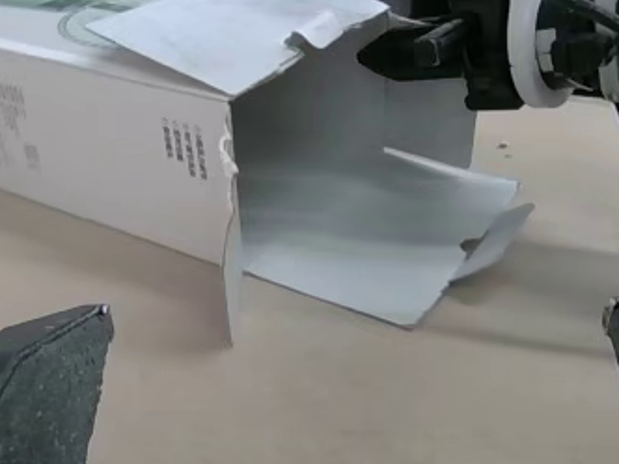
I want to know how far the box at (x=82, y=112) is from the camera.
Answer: 34.9cm from the camera.
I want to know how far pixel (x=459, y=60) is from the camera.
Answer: 35.9cm from the camera.
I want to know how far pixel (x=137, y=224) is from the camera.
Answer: 36.7cm from the camera.
